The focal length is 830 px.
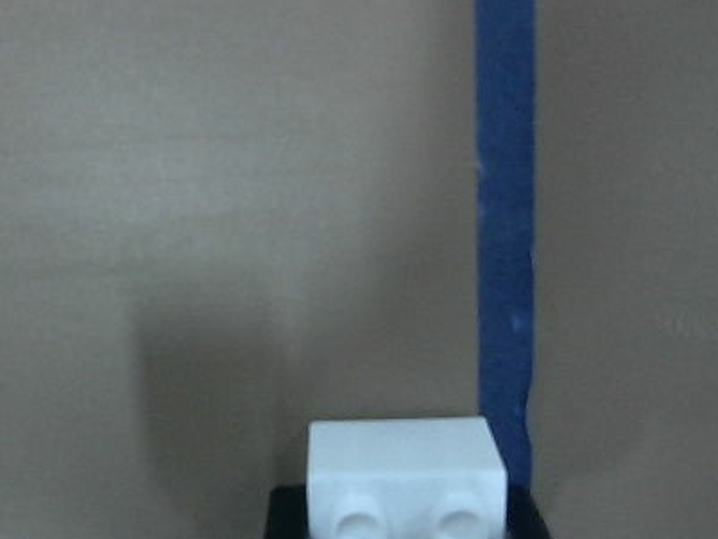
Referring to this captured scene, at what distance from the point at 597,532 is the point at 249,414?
73mm

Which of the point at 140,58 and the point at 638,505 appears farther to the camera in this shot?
the point at 638,505

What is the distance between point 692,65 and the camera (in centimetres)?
14.3

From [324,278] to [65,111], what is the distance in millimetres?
53

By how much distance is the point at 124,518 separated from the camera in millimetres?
162

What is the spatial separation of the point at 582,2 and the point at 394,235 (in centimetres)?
5.1

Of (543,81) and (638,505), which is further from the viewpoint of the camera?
(638,505)

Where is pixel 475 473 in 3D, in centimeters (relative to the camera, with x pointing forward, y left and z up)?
(14.1, -1.9, -3.4)

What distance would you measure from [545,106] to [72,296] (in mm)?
90

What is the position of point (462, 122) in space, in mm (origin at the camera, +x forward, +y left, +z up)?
(144, -18, 25)

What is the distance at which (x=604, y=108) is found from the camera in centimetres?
14.4

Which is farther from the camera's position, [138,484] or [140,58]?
[138,484]

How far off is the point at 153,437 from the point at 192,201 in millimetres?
46

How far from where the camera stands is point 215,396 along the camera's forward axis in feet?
0.510

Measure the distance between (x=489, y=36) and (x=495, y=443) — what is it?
0.071m

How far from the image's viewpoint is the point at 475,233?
14.9 cm

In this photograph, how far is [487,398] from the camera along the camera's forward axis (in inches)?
6.24

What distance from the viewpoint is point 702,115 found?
0.146 metres

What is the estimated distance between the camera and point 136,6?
135mm

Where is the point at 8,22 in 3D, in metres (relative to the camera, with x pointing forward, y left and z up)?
(0.135, 0.058, 0.041)

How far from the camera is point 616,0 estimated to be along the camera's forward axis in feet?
0.457
